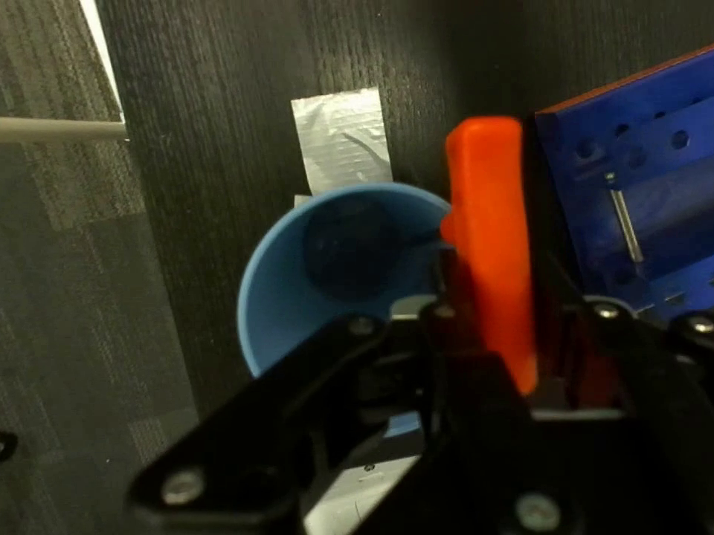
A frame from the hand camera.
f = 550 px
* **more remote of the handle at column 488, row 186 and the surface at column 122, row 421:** The surface at column 122, row 421.
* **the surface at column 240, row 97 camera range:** 299mm.
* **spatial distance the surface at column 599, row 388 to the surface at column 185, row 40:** 272mm.
